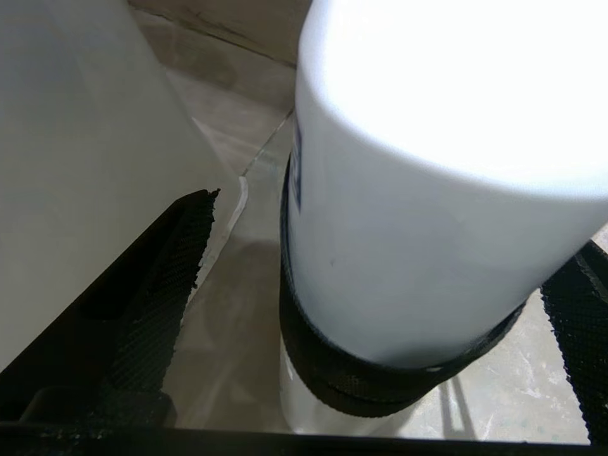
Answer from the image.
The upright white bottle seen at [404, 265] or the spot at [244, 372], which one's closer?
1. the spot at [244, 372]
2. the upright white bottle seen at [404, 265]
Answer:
2
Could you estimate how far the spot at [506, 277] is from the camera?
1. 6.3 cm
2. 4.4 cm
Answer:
1
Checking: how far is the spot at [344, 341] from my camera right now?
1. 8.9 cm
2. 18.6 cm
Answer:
1
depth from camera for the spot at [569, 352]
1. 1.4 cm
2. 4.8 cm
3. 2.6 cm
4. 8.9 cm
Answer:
4
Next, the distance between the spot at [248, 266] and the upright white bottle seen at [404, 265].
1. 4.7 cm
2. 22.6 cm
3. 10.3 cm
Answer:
2
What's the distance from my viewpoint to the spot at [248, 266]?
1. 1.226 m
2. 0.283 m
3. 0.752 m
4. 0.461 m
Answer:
2
